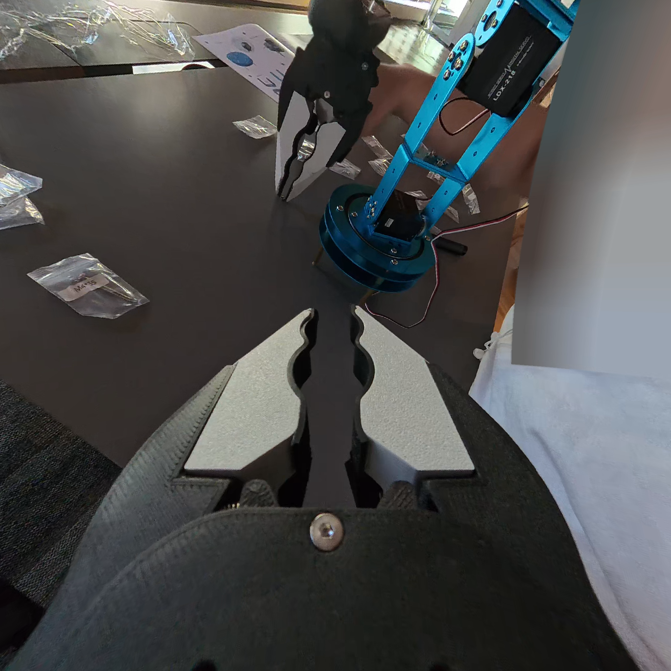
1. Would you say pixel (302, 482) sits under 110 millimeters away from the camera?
no
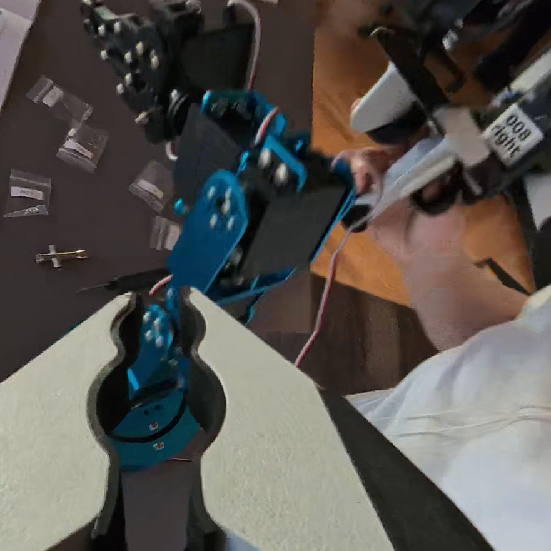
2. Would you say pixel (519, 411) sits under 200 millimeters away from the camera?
no
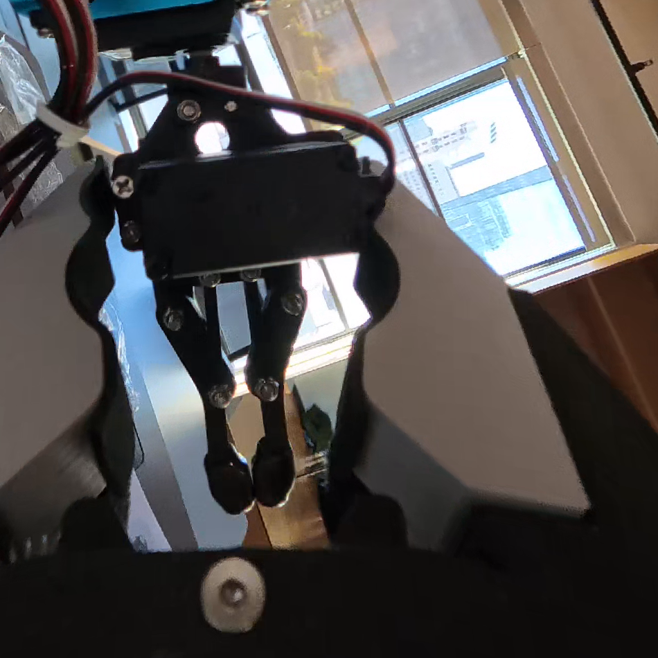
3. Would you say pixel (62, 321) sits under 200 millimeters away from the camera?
yes
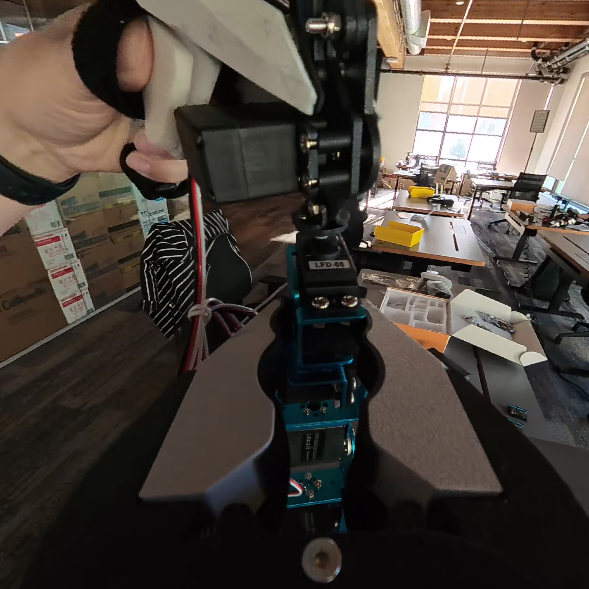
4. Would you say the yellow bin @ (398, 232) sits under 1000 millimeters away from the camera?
no
